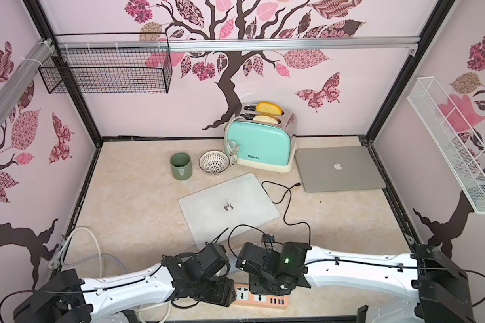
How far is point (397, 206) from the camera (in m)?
1.06
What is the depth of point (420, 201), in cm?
98.8
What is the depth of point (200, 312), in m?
0.81
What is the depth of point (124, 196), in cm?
105.6
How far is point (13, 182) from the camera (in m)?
0.78
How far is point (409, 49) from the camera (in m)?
0.97
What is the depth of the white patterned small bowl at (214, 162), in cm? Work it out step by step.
Endpoints: (198, 162), (229, 162)
Physical size: about 11.6 cm
Apparent size = 229 - 198 = 31 px
Focal length: about 290 px
Distance = focal length * physical size / apparent size = 290 * 11.6 / 31 = 108.5 cm
